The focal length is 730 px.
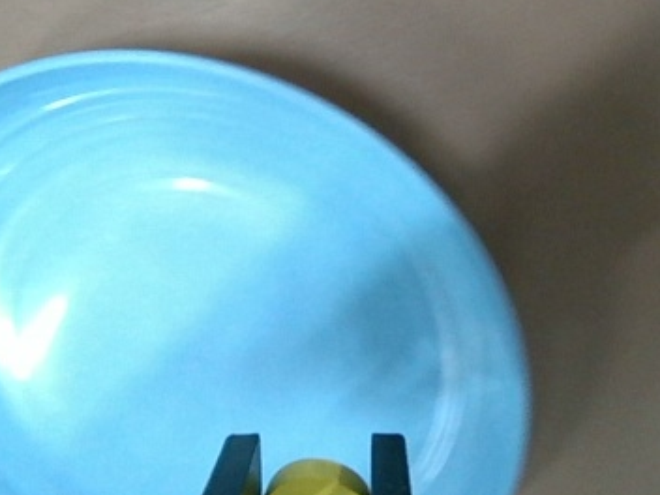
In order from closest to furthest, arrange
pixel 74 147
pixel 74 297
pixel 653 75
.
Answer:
1. pixel 653 75
2. pixel 74 147
3. pixel 74 297

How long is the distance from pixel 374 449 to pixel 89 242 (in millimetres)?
107

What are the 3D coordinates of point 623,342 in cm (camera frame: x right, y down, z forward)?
(8.4, 2.7, 20.7)

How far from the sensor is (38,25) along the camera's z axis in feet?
0.645

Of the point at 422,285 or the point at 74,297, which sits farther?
the point at 74,297

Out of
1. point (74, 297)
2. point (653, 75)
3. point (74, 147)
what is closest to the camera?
point (653, 75)

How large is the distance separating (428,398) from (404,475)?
7.3 cm

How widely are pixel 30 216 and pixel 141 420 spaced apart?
0.236 ft

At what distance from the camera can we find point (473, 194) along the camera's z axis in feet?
0.646

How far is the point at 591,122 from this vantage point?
18.5cm

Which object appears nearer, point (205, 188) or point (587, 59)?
point (587, 59)

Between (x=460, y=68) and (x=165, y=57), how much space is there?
0.074 metres

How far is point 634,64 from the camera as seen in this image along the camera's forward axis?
179mm

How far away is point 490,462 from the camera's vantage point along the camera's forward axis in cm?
20.8

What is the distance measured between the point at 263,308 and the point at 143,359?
0.138 ft

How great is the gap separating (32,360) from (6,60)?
0.091 meters

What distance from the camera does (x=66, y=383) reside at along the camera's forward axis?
0.231m

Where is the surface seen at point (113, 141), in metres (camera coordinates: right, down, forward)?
(-0.059, -0.029, 0.198)

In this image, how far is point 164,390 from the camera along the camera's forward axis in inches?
8.96

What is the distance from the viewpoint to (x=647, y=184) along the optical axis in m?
0.189

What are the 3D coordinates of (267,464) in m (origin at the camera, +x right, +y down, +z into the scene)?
(-0.019, 0.067, 0.232)

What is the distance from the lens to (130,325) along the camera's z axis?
0.723 ft

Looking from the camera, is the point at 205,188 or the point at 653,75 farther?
the point at 205,188
